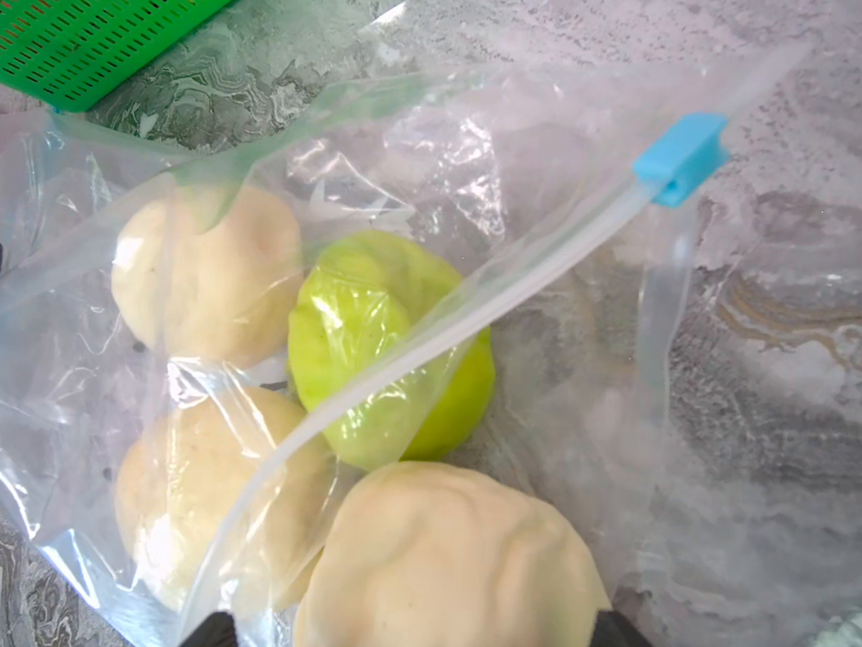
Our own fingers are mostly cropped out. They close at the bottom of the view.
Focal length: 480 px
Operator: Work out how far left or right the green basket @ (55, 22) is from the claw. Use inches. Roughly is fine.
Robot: 9 left
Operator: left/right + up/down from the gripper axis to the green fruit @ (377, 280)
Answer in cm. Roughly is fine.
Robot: 1 left; 5 up
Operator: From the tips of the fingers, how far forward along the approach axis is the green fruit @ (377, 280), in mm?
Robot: 73
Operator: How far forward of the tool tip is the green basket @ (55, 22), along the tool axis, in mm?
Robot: 288
